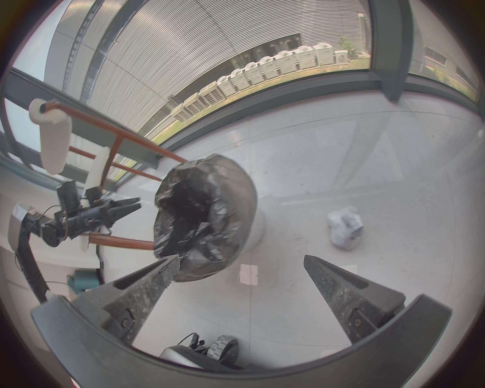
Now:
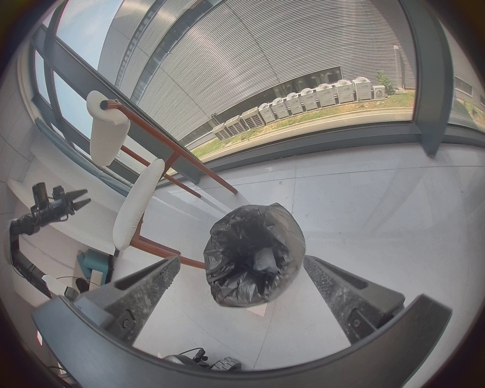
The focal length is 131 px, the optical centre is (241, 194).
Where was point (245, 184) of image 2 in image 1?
[202, 155]
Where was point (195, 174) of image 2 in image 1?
[153, 159]
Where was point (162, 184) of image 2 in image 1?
[125, 179]
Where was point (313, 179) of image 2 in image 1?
[268, 136]
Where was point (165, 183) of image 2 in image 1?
[127, 177]
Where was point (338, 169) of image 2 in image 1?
[293, 122]
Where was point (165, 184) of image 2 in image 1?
[128, 177]
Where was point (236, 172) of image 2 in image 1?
[192, 145]
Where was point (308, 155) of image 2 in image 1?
[261, 114]
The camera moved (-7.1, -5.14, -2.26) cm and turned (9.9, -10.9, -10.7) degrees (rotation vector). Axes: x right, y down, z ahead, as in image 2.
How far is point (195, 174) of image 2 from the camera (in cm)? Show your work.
Same point in image 1: (153, 159)
Lens distortion: too large to triangulate
Depth by eye: about 106.3 cm
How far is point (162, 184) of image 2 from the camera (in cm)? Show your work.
Same point in image 1: (125, 179)
Lens distortion: too large to triangulate
Depth by eye: about 161.5 cm
